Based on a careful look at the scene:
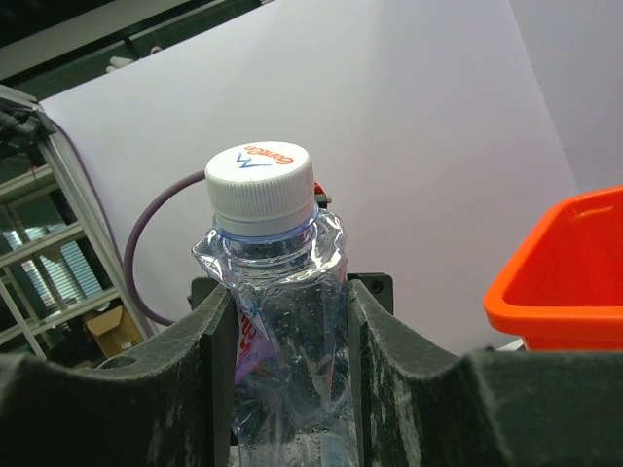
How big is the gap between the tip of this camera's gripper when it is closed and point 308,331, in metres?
0.029

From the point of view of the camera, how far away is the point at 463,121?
33.96 inches

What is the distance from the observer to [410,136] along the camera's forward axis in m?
0.857

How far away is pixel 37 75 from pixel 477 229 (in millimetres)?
2690

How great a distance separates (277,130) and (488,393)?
842 mm

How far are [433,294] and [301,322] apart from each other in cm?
84.6

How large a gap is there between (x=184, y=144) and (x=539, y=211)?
835mm

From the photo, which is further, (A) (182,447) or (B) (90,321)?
(B) (90,321)

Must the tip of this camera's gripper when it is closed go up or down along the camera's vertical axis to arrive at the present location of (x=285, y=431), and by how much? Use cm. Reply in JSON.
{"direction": "down", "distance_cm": 4.9}

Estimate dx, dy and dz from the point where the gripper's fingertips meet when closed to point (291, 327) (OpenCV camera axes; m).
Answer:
(-0.001, 0.009, -0.028)

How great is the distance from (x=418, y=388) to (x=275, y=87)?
852mm

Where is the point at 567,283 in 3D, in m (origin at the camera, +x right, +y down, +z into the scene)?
(0.295, 0.055, 0.441)

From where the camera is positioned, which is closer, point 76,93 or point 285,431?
point 285,431

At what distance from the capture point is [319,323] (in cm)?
12.3

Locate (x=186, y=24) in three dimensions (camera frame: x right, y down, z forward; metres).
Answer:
(-0.798, -1.317, 2.349)

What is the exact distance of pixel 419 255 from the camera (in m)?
0.894

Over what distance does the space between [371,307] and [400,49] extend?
2.823 feet

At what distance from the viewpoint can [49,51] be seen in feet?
7.397

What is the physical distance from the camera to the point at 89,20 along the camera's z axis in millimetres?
2245

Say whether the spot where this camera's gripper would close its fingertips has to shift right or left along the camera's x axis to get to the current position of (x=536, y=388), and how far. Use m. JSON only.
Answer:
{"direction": "right", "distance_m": 0.025}

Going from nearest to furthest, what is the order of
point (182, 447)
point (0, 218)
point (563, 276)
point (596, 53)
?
1. point (182, 447)
2. point (563, 276)
3. point (596, 53)
4. point (0, 218)

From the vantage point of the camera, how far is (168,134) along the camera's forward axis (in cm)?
81.5

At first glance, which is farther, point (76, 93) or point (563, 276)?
point (76, 93)

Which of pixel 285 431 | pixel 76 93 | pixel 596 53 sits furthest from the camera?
pixel 76 93

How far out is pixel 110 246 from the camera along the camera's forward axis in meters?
0.820

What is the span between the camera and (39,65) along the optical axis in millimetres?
2282

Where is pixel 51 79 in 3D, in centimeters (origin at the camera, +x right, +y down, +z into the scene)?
(-161.7, -96.5, 231.1)
